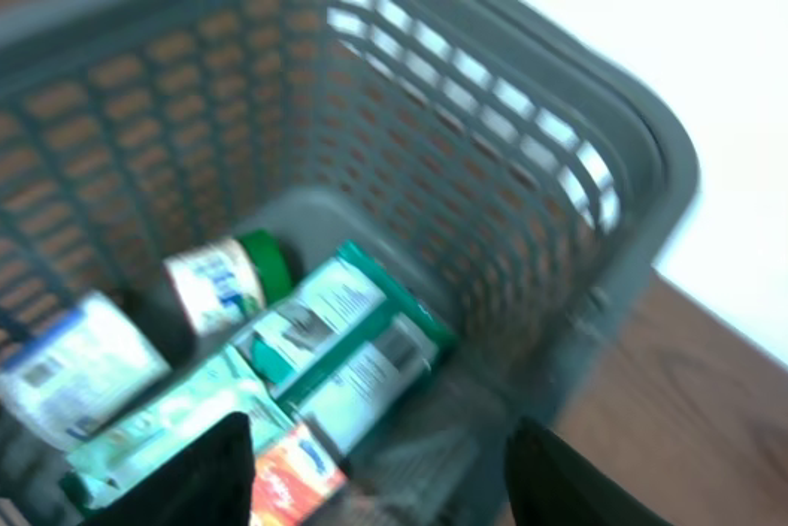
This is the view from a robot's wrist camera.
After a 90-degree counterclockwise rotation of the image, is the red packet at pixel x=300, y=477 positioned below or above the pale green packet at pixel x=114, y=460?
above

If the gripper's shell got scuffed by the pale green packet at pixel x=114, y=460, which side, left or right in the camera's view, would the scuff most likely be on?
left

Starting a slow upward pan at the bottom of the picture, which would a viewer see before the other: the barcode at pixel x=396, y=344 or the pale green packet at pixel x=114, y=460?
the pale green packet

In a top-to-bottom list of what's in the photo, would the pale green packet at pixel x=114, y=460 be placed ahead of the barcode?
no

